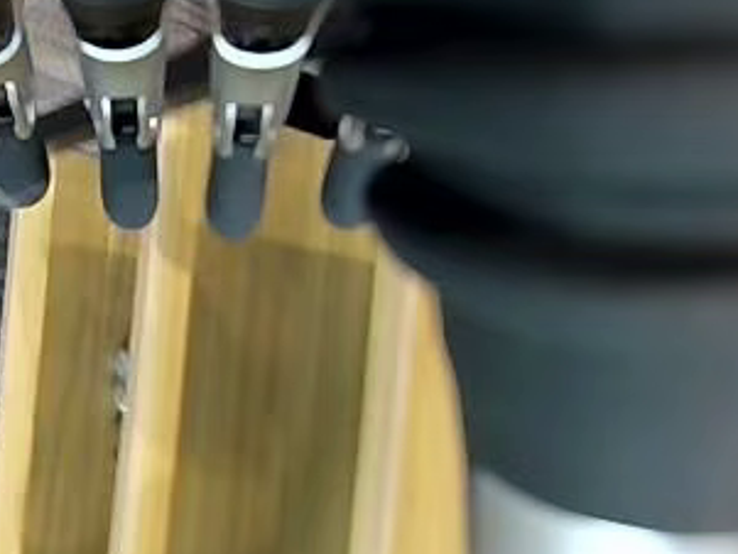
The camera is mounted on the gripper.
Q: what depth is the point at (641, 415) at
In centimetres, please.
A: Its depth is about 7.0 centimetres.
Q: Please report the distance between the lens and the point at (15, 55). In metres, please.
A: About 0.136 metres from the camera.
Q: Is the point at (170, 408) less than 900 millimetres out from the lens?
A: Yes.
